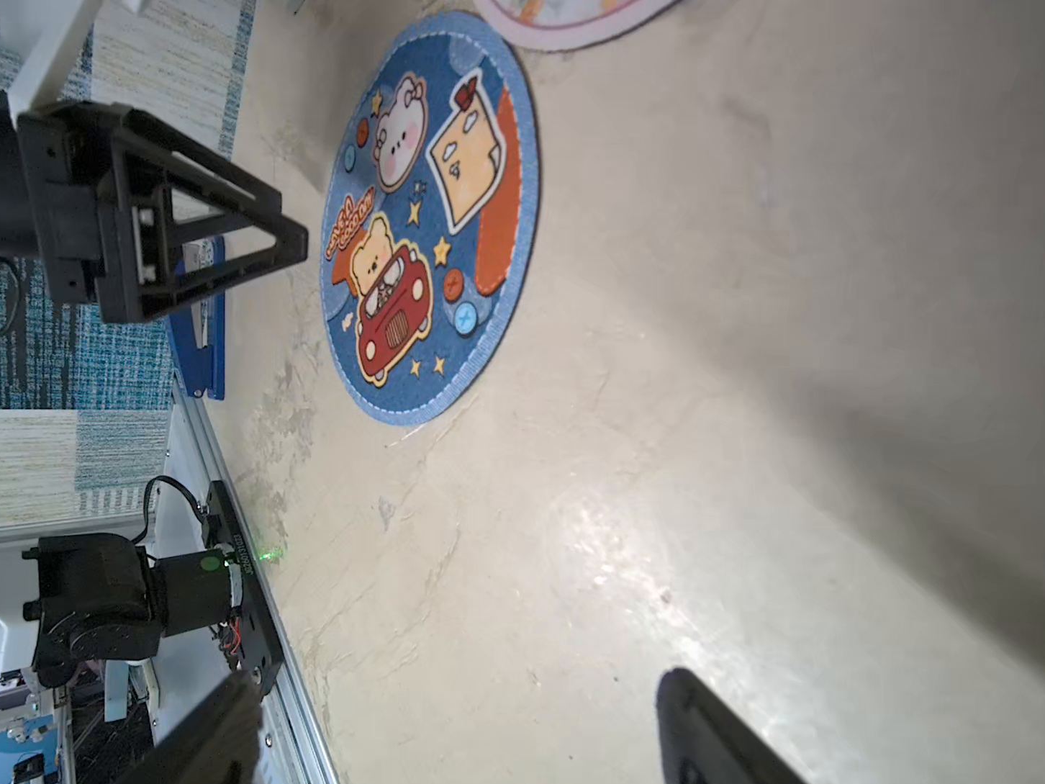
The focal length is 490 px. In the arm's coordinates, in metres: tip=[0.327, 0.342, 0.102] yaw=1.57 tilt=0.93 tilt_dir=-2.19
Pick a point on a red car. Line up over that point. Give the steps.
Red car: at (397, 304)
Spot straight below the gripper: (665, 605)
Offset right in the picture ~ -0.145 m
Offset up in the picture ~ 0.118 m
Picture right, in the arm's axes = (cos(yaw), sin(yaw)) = (cos(1.57), sin(1.57)) = (0.001, 1.000)
Picture up, in the arm's axes = (-sin(yaw), cos(yaw)) = (-1.000, 0.001)
Move = offset right * picture right + offset up * picture up = -0.145 * (0.001, 1.000) + 0.118 * (-1.000, 0.001) = (-0.118, -0.145) m
Target = tip + move = (0.327, 0.342) + (-0.118, -0.145) = (0.209, 0.197) m
Distance to move = sqrt((-0.118)**2 + (-0.145)**2) = 0.187 m
Already lined up (within 0.02 m)? 0.187 >= 0.02, so no
